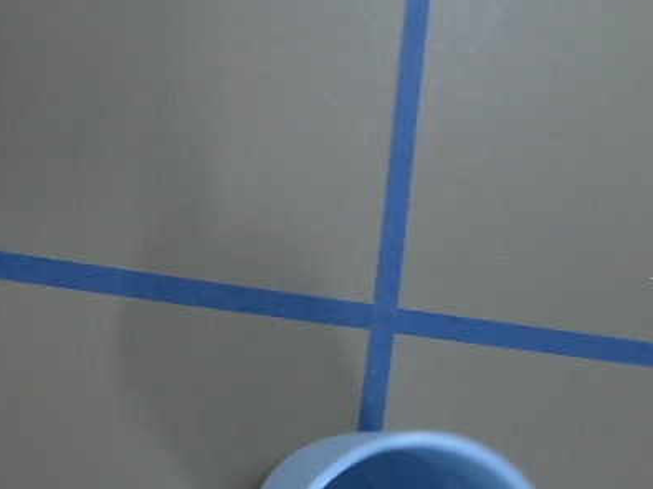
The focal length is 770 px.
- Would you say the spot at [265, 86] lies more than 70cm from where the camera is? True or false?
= False.
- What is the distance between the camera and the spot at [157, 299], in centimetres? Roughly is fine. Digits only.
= 28
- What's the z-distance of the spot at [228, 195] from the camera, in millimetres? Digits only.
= 290
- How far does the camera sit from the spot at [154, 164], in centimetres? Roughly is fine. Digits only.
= 28
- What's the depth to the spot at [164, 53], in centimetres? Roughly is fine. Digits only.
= 29
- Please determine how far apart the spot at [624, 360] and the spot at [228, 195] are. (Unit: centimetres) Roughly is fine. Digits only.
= 17
